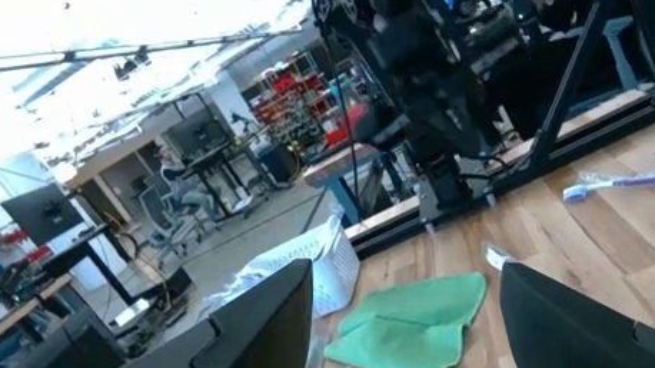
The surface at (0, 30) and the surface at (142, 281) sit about 232 cm from each other.
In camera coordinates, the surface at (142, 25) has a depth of 495 cm.
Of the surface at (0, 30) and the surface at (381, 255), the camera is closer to the surface at (381, 255).
